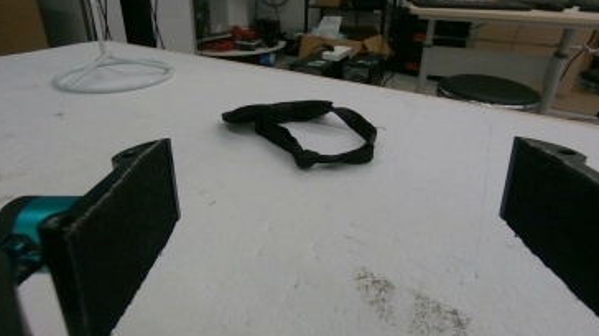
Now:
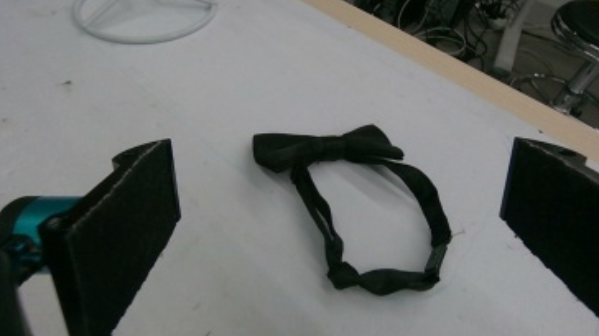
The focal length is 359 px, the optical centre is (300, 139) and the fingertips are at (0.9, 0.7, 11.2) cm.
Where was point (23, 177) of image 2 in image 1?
[33, 158]
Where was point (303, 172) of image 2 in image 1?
[264, 120]
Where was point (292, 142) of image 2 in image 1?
[251, 109]
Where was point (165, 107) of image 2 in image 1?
[145, 116]
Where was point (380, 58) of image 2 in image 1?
[305, 79]
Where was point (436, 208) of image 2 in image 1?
[363, 123]
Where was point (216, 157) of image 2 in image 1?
[194, 131]
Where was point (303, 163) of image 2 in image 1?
[263, 115]
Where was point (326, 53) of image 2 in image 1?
[264, 81]
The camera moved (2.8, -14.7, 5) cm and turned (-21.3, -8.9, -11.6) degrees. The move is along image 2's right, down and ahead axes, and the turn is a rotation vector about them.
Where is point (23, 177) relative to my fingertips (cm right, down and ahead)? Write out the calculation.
In image 1: (33, 158)
Lens distortion: small
Without the rotation = (33, 158) rotated by (21.3, 8.9, 11.6) degrees = (110, -23)
Shift in y = -23 − 177 = -200 px
Pixels from centre = -23 − 139 = -162 px
Depth = (focal length × move down − pixels from centre × move ahead) / shift = (359 × (-14.7) − (-162) × 5) / (-200) = (-5277.3 − (-810)) / (-200) = -4467.3 / (-200) = 22.3 cm
Right of the camera ≈ -17.4 cm
Down from the camera ≈ 2.4 cm
From the fingertips = (right, down, depth) − fingertips = (-17.4, 2.4, 22.3) − (0.9, 0.7, 11.2) = (-18.3, 1.7, 11.1) cm
Between the fingers? no
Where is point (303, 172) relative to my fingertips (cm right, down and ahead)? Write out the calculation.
In image 1: (264, 120)
Lens distortion: small
Without the rotation = (264, 120) rotated by (21.3, 8.9, 11.6) degrees = (339, -24)
Shift in y = -24 − 172 = -196 px
Pixels from centre = -24 − 139 = -163 px
Depth = (focal length × move down − pixels from centre × move ahead) / shift = (359 × (-14.7) − (-163) × 5) / (-196) = (-5277.3 − (-815)) / (-196) = -4462.3 / (-196) = 22.8 cm
Right of the camera = (x − centre x) × depth / focal length = (303 − 300) × 22.8 / 359 = 0.2 cm
Down from the camera = (y − centre y) × depth / focal length = (172 − 139) × 22.8 / 359 = 2.1 cm
From the fingertips = (right, down, depth) − fingertips = (0.2, 2.1, 22.8) − (0.9, 0.7, 11.2) = (-0.7, 1.4, 11.6) cm
Between the fingers? no
